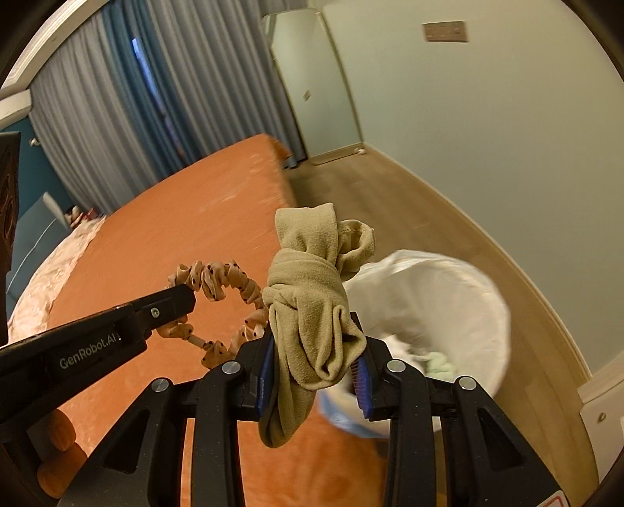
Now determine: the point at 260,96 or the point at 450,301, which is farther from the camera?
Probably the point at 260,96.

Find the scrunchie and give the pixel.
218,281

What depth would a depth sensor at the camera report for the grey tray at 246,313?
I don't see any grey tray in this image.

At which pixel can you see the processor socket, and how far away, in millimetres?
I can't see the processor socket here.

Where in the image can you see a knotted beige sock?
308,304

